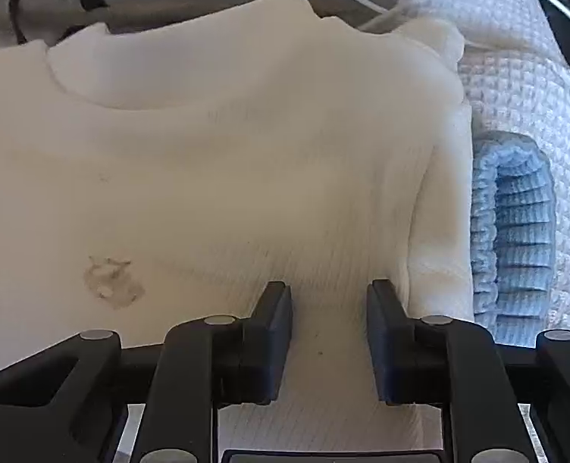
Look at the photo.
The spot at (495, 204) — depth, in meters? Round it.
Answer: approximately 0.15m
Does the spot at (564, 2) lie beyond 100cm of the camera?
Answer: no
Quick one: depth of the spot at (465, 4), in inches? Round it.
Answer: approximately 13in
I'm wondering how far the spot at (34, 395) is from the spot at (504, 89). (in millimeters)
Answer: approximately 250mm
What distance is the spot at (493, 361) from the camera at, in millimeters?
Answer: approximately 79mm
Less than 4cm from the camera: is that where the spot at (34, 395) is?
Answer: no
